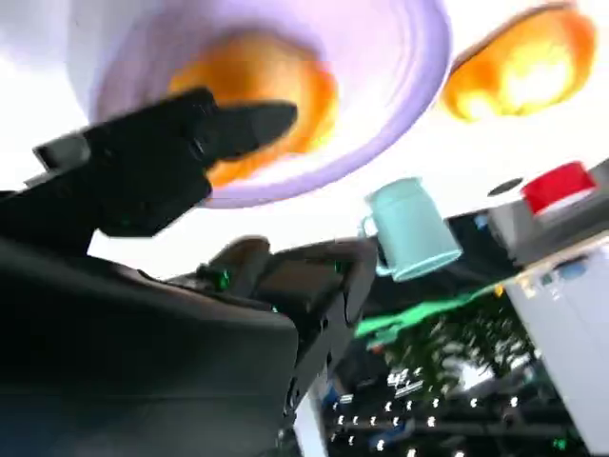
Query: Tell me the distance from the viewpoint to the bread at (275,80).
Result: 18.7 centimeters
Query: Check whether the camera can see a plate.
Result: yes
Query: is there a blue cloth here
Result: no
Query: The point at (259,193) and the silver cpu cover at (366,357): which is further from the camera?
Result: no silver cpu cover visible
